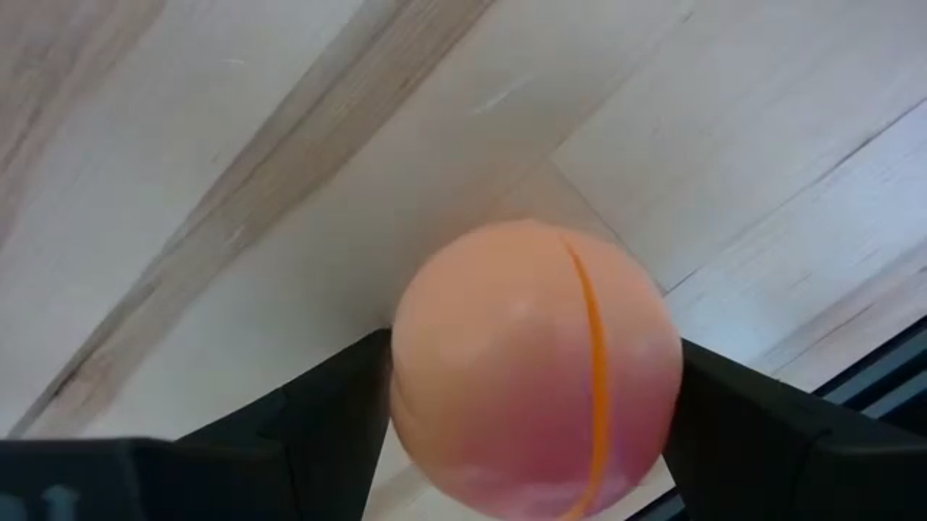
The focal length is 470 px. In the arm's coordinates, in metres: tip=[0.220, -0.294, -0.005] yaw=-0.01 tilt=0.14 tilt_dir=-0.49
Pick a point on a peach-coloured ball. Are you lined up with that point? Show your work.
Peach-coloured ball: at (490, 398)
Going straight down, the gripper lands at: (511, 347)
Gap right in the image ≈ -0.010 m
Gap up in the image ≈ 0.010 m (as if seen from straight overhead; perspective puts the point's pixel below the landing spot)
Image right, in the arm's axes = (cos(yaw), sin(yaw)) = (cos(-0.01), sin(-0.01)) = (1.000, -0.010)
Image up, in the arm's axes = (-sin(yaw), cos(yaw)) = (0.010, 1.000)
Move = gap right × image right + gap up × image up = -0.010 × (1.000, -0.010) + 0.010 × (0.010, 1.000) = (-0.010, 0.010) m
New position = tip + move = (0.220, -0.294) + (-0.010, 0.010) = (0.210, -0.284) m
Distance to move = √((-0.010)² + 0.010²) = 0.014 m
Lined up (within 0.02 m)? 0.014 < 0.02, so yes
